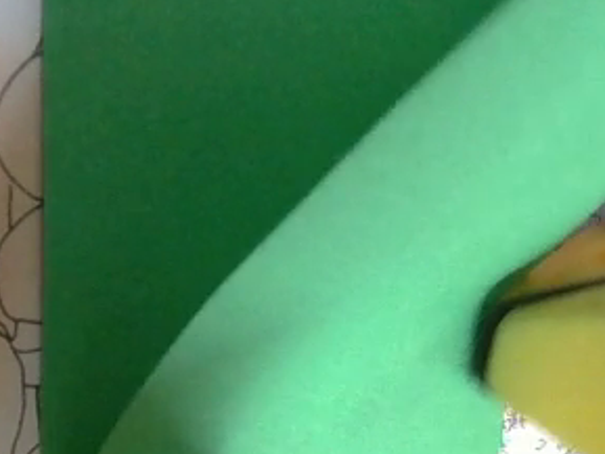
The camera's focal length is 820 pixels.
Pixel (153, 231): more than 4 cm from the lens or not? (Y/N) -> Y
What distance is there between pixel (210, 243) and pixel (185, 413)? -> 1.8 cm
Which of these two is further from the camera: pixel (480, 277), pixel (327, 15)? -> pixel (480, 277)
